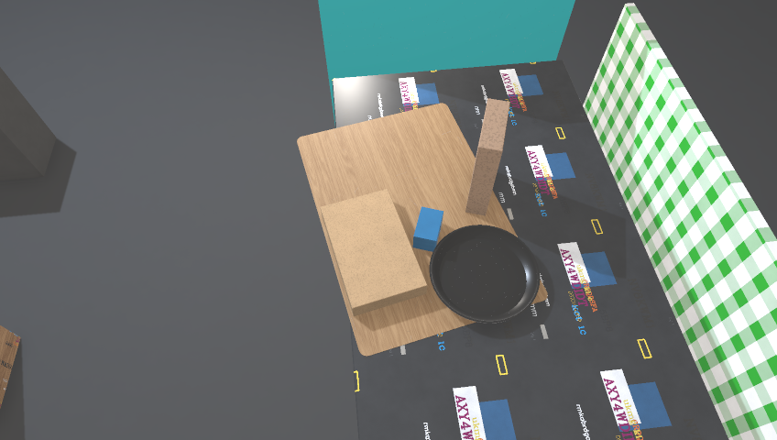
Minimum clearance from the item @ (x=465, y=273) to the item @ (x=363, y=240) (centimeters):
1.1
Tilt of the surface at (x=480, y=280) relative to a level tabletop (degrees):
0
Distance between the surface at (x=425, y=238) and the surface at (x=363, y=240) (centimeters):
11.3
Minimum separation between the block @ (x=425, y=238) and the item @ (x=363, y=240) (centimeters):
0.9
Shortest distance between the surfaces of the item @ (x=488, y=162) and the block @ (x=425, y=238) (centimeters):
5.3
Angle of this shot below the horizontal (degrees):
57
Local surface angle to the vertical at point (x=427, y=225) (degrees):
90
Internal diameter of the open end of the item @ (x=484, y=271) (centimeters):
18.9
